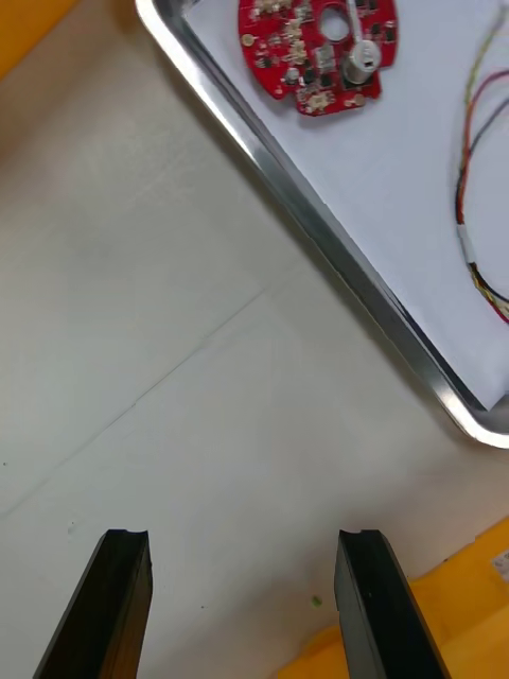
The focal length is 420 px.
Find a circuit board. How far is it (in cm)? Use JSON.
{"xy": [283, 48], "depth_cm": 23.4}
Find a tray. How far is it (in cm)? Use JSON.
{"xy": [170, 27], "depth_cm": 23.4}
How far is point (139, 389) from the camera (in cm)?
27.2
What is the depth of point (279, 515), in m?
0.282
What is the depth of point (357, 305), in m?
0.261
